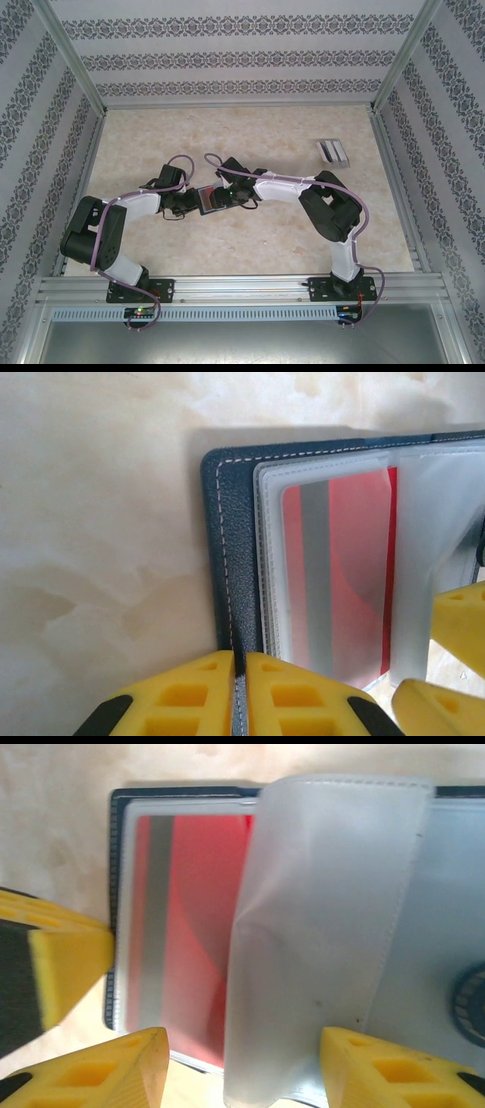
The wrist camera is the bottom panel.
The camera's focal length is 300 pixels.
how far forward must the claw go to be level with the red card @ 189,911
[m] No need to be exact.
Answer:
0.03
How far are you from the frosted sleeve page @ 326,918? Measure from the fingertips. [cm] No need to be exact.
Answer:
5
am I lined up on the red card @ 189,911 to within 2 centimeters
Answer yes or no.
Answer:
no
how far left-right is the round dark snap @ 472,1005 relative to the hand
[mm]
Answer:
right 60
